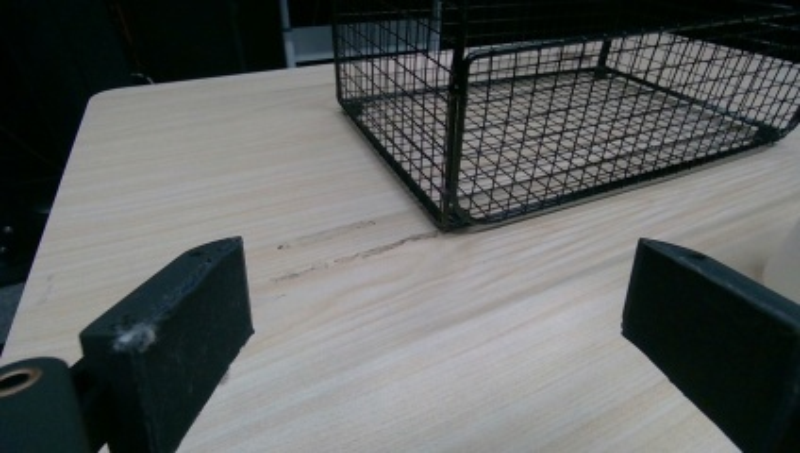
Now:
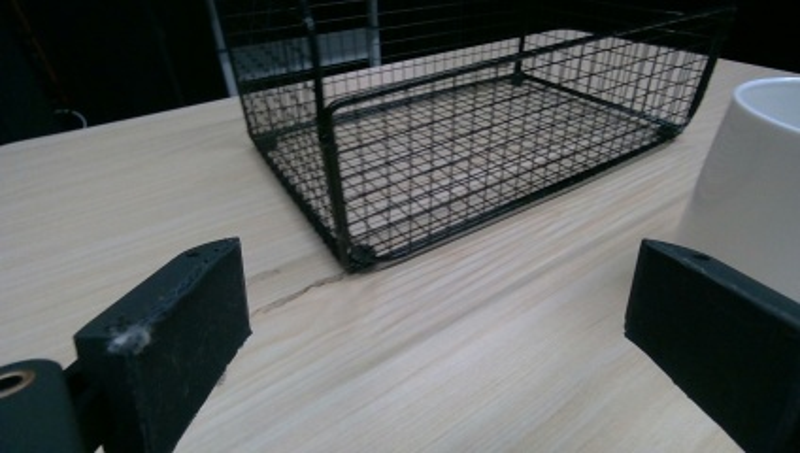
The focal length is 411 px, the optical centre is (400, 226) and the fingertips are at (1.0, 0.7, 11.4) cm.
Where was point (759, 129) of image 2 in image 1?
out of view
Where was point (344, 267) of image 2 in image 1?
[438, 225]
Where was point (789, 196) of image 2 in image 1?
out of view
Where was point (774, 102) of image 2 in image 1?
out of view
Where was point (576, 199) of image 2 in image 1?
[670, 189]
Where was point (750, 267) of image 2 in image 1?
out of view
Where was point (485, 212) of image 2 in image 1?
[578, 190]
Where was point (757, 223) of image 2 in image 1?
out of view
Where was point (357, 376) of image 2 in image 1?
[458, 323]
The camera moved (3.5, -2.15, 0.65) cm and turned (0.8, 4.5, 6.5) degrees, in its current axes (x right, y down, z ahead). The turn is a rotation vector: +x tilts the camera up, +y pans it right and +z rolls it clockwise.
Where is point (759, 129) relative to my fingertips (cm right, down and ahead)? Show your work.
Match in image 1: out of view, so can't triangulate
Depth ≈ 13.6 cm
Right of the camera ≈ 12.0 cm
Down from the camera ≈ -3.3 cm
Offset = (right, down, depth) - fingertips = (12.0, -3.3, 13.6) - (1.0, 0.7, 11.4) = (11.0, -4.0, 2.2) cm
Would closing now pinch that exact spot? no
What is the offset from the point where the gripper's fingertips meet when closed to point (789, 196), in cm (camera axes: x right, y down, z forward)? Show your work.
Match in image 1: out of view, so can't triangulate
Depth ≈ 13.4 cm
Right of the camera = (x - centre x) · depth / focal length = (789 - 400) · 13.4 / 411 = 12.7 cm
Down from the camera = (y - centre y) · depth / focal length = (196 - 226) · 13.4 / 411 = -1.0 cm
Offset = (right, down, depth) - fingertips = (12.7, -1.0, 13.4) - (1.0, 0.7, 11.4) = (11.7, -1.7, 2.0) cm
Would closing now pinch that exact spot? no
